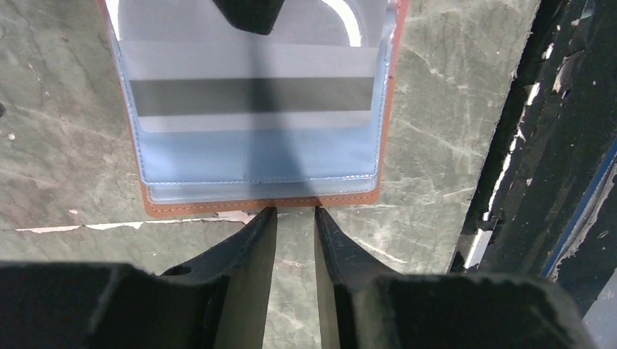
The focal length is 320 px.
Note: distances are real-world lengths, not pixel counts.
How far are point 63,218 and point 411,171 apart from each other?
16.0cm

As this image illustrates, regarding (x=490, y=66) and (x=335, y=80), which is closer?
(x=335, y=80)

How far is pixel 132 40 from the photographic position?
9.8 cm

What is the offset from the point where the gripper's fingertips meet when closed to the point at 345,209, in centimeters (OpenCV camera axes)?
(2.5, -0.1, 0.9)

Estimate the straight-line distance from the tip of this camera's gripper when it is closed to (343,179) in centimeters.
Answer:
3.1

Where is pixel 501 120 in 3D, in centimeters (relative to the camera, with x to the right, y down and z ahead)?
(9.3, -2.7, 14.9)

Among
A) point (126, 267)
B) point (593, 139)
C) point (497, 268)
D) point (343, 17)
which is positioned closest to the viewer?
point (126, 267)

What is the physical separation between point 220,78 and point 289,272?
0.110 meters

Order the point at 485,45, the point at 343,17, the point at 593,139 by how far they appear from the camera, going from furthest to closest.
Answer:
the point at 593,139, the point at 485,45, the point at 343,17

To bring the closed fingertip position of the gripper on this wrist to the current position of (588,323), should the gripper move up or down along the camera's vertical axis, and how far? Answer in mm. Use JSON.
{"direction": "down", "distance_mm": 99}

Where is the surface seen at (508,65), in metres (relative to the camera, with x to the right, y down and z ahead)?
(0.088, -0.048, 0.136)

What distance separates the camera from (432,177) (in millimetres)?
158

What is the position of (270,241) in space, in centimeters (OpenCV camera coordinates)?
(-1.5, 2.6, 12.9)

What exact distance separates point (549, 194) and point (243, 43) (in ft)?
0.595

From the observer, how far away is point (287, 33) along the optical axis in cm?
10.3

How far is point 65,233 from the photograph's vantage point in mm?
139

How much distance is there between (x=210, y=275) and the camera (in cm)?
7.1

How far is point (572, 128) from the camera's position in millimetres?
156

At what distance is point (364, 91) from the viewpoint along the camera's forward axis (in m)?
0.118

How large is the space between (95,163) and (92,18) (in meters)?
0.055

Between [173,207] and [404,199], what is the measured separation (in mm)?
111

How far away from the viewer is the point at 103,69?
0.111 m

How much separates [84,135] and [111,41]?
4.3 centimetres

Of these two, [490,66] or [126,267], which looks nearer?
[126,267]

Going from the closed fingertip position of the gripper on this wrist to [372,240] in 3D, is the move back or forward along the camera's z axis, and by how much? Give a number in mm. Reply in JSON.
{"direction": "forward", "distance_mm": 22}

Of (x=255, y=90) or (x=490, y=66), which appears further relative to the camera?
(x=490, y=66)

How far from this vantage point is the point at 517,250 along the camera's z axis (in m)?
0.194
